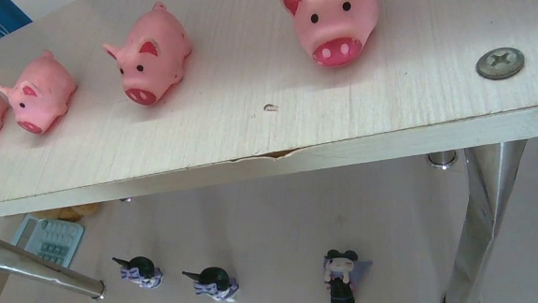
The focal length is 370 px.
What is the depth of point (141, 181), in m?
0.171
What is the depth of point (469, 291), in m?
0.263
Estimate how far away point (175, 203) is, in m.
0.549
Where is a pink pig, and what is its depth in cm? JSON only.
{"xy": [156, 49], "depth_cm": 16.8}
